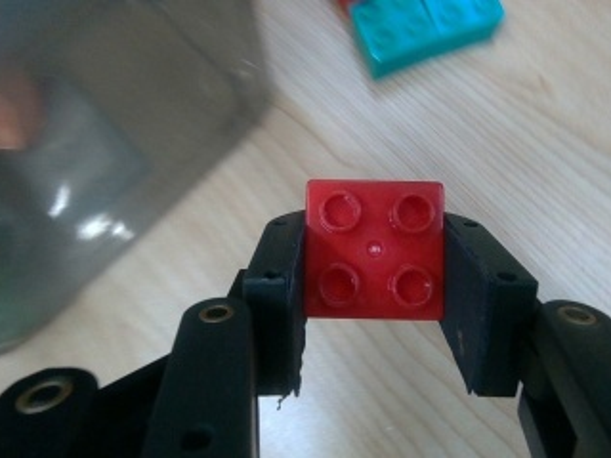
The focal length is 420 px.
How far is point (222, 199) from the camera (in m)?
0.199
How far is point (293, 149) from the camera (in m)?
0.202
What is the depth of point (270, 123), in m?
0.205
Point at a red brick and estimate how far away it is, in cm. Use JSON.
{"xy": [375, 249], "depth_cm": 10.2}
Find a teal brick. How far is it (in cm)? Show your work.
Location: (424, 29)
Edges: (356, 39), (484, 39)
Size in pixels = 484 - 356 = 128 px
Physical size: about 6.2 cm
Depth = focal length * physical size / size in pixels = 420 * 6.2 / 128 = 20.3 cm
